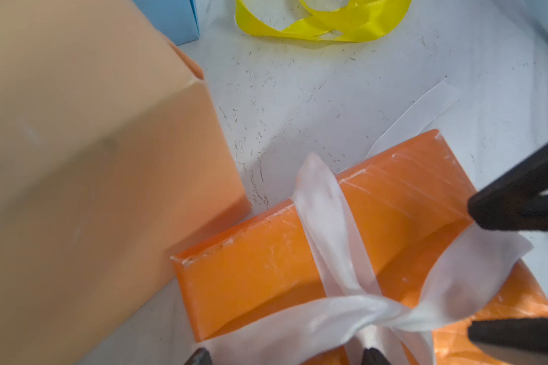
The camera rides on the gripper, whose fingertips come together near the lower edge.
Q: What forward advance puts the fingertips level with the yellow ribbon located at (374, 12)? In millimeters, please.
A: About 201 mm
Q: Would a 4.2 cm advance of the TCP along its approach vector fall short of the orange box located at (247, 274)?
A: No
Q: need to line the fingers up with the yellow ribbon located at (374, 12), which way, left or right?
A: Right
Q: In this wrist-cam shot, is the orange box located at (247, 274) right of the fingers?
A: No
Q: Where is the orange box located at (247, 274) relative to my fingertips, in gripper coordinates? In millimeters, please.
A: Left: 18 mm, up: 22 mm, forward: 20 mm
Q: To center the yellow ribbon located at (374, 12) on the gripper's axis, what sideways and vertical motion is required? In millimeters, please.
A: Right: 70 mm, up: 135 mm
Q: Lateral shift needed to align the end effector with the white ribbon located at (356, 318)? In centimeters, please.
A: Right: 2.2 cm
